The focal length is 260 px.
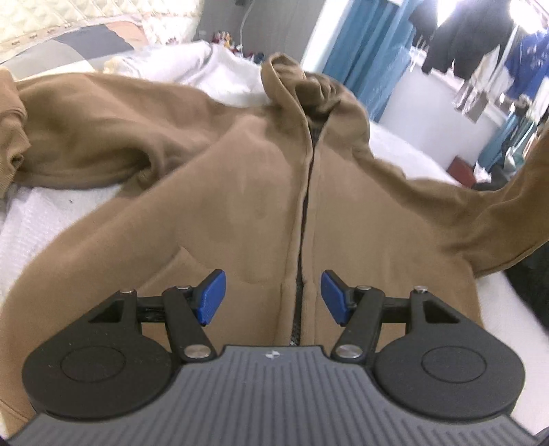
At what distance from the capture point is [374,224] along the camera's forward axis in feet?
1.18

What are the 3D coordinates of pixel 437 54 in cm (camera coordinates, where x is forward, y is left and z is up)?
(94.9, -84.4, 83.9)

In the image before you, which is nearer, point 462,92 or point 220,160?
point 220,160

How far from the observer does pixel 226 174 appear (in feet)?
0.97

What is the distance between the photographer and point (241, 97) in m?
0.61

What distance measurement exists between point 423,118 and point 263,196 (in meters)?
2.33

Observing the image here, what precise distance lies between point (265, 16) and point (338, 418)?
1.66m

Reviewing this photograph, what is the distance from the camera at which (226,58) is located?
703mm

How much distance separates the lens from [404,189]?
0.43 m

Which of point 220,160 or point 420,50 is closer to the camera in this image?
point 220,160

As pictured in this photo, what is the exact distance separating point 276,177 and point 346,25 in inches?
83.87

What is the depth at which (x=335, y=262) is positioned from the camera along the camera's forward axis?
279 mm

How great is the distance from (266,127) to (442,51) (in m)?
1.20

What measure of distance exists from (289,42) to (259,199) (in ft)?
4.46

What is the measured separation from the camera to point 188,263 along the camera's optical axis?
22.2 centimetres

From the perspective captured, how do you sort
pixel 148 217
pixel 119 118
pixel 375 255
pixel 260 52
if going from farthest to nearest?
pixel 260 52, pixel 375 255, pixel 119 118, pixel 148 217

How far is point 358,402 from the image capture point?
0.136 feet

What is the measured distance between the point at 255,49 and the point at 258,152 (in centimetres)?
130.3

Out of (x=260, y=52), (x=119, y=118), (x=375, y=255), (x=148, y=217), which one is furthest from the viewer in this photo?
(x=260, y=52)

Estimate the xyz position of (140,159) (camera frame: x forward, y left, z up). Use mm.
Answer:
(281, 165, 68)

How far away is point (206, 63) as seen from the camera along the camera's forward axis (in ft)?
2.05

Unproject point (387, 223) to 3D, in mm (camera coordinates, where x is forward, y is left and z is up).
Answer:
(372, -172, -13)

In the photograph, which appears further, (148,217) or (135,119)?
(135,119)
